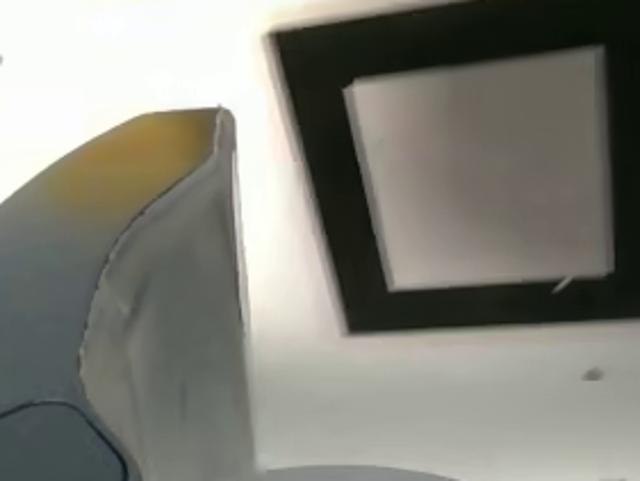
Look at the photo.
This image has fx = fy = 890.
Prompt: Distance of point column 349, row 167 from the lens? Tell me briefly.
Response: Point column 349, row 167 sits 25.0 cm from the camera.

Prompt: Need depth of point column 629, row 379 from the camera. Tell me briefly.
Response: Point column 629, row 379 sits 28.4 cm from the camera.

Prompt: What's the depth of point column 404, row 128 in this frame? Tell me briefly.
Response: Measured from the camera, point column 404, row 128 is 24.0 cm away.

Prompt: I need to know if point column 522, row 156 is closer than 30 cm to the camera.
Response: yes

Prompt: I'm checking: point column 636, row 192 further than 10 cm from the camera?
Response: yes

